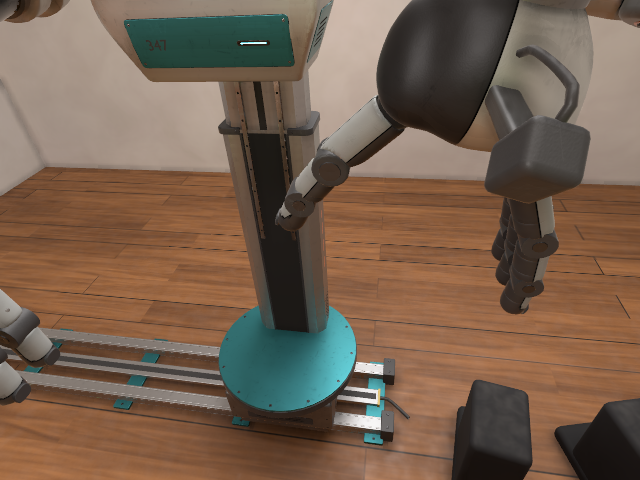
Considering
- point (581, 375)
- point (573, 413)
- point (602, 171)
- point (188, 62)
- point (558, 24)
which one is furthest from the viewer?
point (602, 171)

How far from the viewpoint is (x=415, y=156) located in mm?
2487

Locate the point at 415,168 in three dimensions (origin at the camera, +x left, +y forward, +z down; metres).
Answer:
(-0.612, 2.536, -0.458)

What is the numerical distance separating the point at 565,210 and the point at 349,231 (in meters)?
1.21

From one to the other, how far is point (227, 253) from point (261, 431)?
0.98 metres

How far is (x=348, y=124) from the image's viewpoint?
208 millimetres

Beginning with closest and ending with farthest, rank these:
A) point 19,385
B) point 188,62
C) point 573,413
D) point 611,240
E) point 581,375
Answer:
point 19,385 < point 188,62 < point 573,413 < point 581,375 < point 611,240

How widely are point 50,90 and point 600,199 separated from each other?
350.3 cm

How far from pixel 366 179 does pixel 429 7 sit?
2.48 meters

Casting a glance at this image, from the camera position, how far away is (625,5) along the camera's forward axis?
34.9 centimetres

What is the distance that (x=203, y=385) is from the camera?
143.7 cm

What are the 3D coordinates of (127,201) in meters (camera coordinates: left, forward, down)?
(1.235, 2.536, -0.247)

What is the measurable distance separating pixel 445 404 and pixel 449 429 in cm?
8.6

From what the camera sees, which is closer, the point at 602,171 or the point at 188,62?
the point at 188,62

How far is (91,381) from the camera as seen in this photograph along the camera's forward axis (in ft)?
4.69

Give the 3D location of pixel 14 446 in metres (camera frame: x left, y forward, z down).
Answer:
(0.999, 1.293, 0.675)

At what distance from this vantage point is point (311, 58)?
66.9cm

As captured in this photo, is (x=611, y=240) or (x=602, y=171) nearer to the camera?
(x=611, y=240)

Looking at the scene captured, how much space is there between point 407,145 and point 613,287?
130.5 centimetres

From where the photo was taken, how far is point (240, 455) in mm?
1233

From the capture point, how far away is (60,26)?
236.2 cm

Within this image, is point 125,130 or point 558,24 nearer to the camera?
point 558,24

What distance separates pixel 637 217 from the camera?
2.11 m
